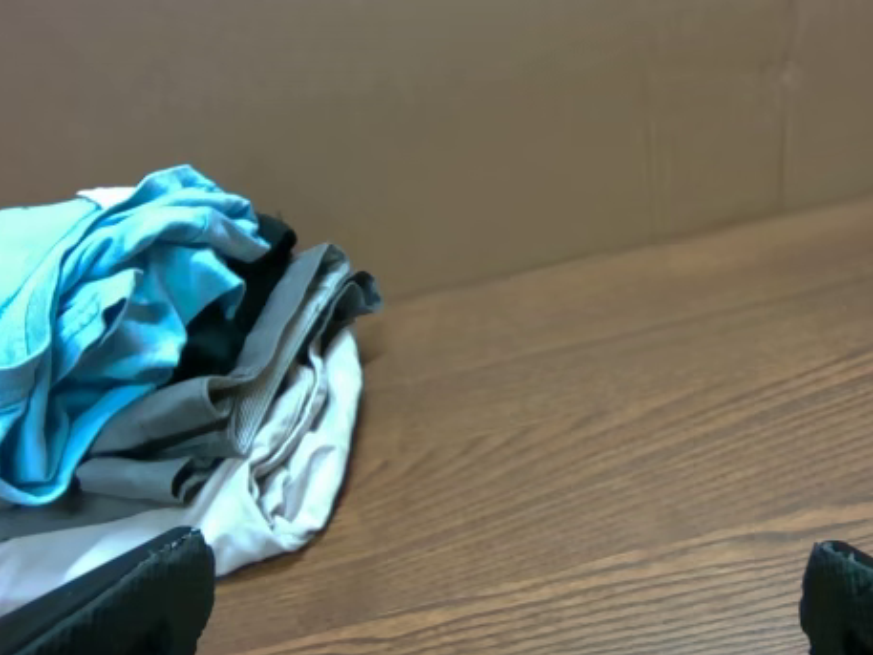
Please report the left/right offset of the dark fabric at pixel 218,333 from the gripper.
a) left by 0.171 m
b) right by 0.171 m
a)
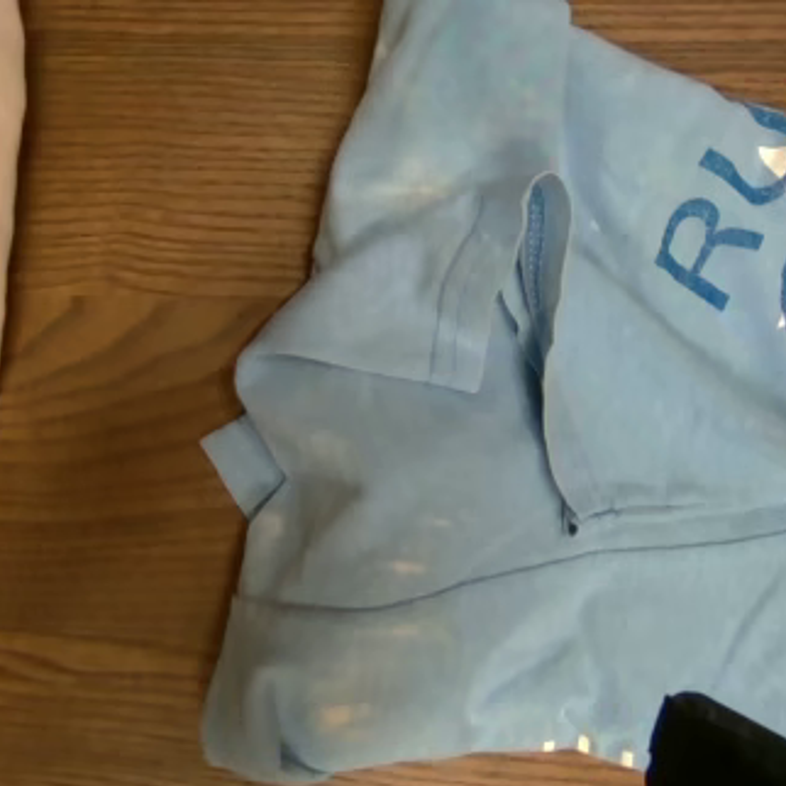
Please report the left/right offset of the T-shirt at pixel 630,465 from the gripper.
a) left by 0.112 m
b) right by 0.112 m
b)
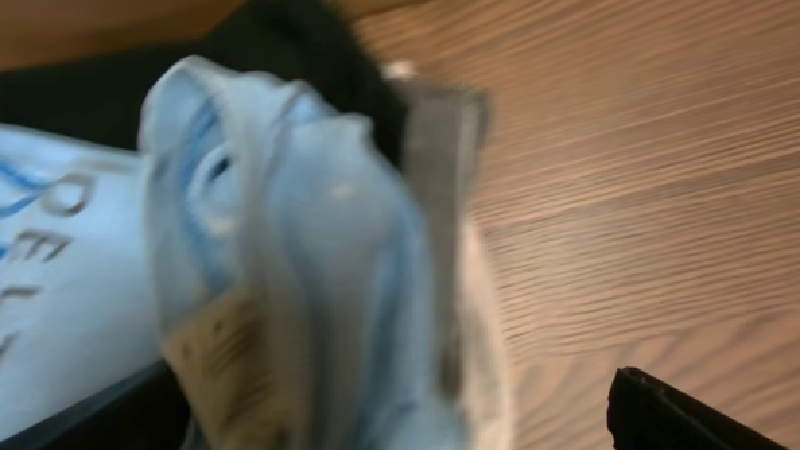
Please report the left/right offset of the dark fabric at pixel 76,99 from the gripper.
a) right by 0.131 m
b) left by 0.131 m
b)
